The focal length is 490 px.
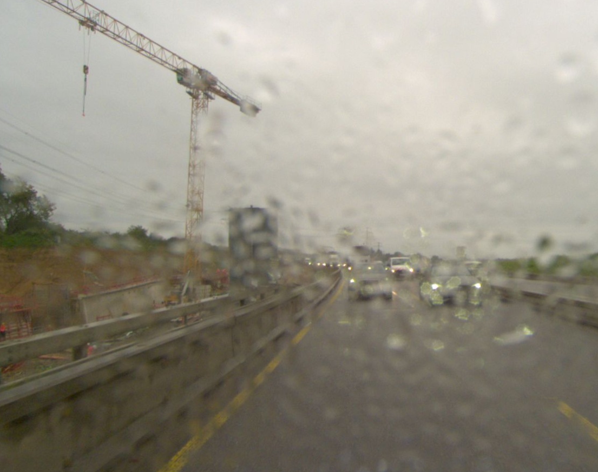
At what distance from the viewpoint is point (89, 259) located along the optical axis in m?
83.5

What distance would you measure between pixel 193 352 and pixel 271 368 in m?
2.56

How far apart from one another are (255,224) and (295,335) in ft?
10.6

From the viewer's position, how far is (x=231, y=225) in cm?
1311

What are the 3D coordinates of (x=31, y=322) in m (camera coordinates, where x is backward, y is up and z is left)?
(-56.18, -9.15, 26.73)

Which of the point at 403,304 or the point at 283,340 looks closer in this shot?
the point at 283,340

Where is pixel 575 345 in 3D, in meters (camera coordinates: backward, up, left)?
(-8.20, -2.00, -5.09)

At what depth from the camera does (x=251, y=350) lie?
8.20 m

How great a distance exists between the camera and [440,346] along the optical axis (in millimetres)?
8863

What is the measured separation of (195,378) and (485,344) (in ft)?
18.5

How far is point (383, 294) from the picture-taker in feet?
64.3

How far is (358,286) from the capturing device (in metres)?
19.0

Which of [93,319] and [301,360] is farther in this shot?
[93,319]

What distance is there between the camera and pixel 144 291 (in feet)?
273

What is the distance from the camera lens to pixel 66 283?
67.0m

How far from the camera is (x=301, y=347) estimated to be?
9.61 metres

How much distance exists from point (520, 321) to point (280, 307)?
6080 millimetres

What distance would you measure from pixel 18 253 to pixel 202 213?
1099 inches

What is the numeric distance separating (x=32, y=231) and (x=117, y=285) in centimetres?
1612

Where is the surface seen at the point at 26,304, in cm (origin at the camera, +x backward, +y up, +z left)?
(-5493, -705, 2656)

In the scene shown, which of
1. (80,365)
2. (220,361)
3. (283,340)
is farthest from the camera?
(283,340)

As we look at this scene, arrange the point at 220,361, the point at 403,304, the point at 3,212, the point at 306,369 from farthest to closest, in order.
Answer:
the point at 3,212, the point at 403,304, the point at 306,369, the point at 220,361

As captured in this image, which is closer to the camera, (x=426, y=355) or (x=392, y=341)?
(x=426, y=355)
